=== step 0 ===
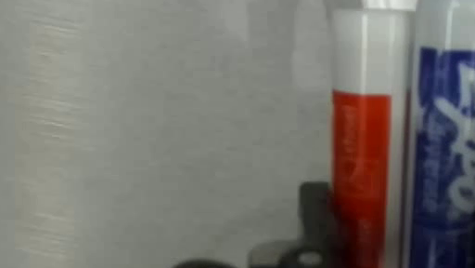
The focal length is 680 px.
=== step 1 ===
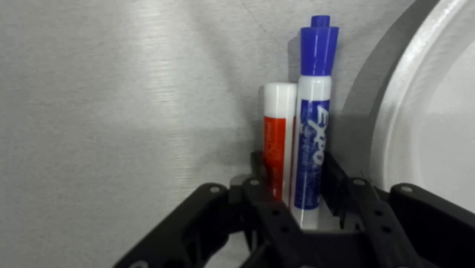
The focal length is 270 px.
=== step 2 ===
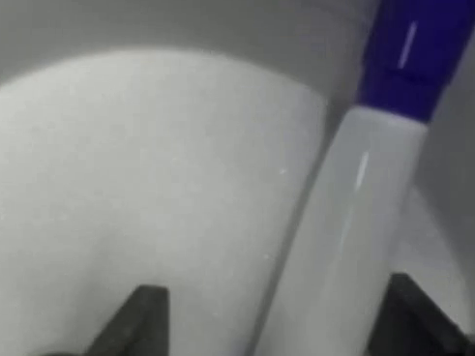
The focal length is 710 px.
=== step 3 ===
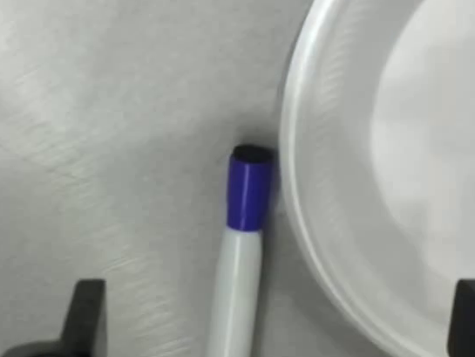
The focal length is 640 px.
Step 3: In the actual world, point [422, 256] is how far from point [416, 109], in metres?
0.062 m
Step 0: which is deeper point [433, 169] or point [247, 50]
point [247, 50]
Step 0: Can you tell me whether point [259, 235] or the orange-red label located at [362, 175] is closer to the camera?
the orange-red label located at [362, 175]
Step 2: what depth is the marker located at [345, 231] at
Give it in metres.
0.156 m
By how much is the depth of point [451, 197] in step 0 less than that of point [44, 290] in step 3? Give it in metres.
0.148 m
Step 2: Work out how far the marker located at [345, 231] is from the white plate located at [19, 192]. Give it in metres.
0.071 m
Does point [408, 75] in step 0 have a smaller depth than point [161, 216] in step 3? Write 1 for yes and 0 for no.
1
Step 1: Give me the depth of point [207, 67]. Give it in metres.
0.159 m
